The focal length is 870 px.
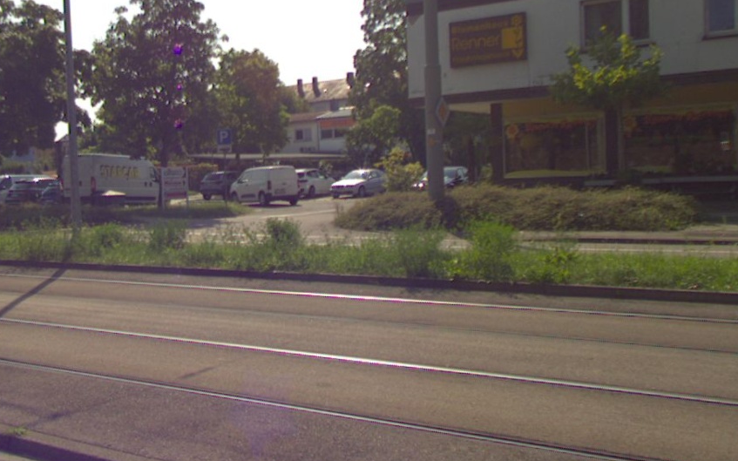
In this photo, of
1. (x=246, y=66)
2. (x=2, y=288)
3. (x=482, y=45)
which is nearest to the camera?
(x=2, y=288)

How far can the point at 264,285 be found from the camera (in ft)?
37.9

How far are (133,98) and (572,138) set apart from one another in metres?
17.6

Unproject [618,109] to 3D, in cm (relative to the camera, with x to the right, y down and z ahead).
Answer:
(739, -366, 2908)

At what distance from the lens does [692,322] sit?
8.69 metres

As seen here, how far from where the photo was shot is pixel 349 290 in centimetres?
1084

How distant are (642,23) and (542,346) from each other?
21680mm

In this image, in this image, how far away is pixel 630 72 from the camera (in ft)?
78.3

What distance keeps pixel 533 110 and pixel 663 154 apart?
4.87 metres

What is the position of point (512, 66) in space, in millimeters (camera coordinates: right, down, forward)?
(4242, -4925, 28331)

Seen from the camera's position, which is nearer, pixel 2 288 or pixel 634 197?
pixel 2 288

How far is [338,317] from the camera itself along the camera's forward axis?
359 inches

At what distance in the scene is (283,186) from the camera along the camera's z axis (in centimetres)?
3944

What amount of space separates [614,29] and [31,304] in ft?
71.1

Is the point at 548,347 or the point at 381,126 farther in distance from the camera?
the point at 381,126

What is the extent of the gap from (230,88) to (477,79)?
30.0 m

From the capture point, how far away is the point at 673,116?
93.7 feet

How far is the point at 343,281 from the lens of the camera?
11.5 meters

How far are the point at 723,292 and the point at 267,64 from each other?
48.8 meters

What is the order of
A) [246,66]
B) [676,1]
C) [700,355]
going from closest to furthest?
[700,355]
[676,1]
[246,66]

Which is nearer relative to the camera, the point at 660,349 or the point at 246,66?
the point at 660,349

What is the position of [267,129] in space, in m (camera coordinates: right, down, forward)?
(-6.33, -6.12, 54.00)

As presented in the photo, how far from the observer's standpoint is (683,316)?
901 centimetres
